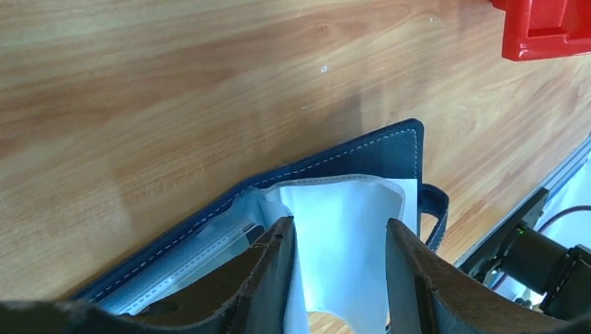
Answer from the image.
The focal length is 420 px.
How much further from the lens than point (235, 112) is point (368, 194)? Tell me briefly.
By about 1.1 inches.
For this image, is the camera closer to point (60, 241) or not, when compared with point (579, 117)?
yes
how far away is point (161, 317) from the camera in this shot
Tell me briefly.
2.7 inches.
how far away is point (86, 5) from the camera in this shot
Tell me briefly.
4.1 inches from the camera.
Next, the distance between point (235, 112) and point (579, 117). Answer in a sentence.
I'd say 20.4 inches.
What is the depth value of point (551, 74)? Tell me briefly.
Close to 13.7 inches.
